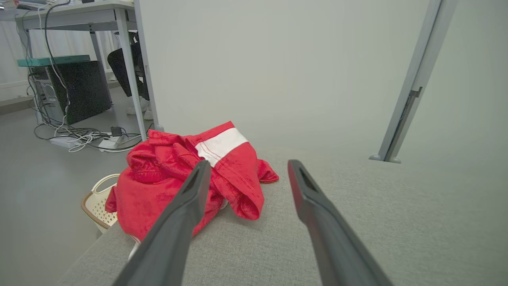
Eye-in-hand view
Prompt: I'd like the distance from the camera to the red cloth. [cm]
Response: ~25.8cm

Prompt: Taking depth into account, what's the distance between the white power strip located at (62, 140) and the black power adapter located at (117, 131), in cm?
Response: ~36.3cm

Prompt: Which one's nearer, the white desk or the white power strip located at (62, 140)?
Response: The white desk

